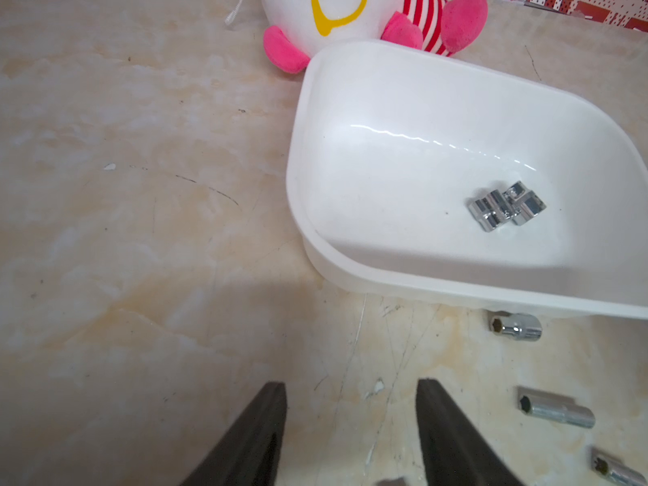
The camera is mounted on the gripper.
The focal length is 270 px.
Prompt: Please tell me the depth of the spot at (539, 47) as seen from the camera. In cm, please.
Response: approximately 34.5 cm

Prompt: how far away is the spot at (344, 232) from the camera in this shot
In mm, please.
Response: approximately 199 mm

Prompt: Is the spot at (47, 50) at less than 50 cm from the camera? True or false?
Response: true

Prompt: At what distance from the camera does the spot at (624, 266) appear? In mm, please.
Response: approximately 172 mm

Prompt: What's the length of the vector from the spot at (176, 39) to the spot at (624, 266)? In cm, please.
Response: approximately 40.0 cm

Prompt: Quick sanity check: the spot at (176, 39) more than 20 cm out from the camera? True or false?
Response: true

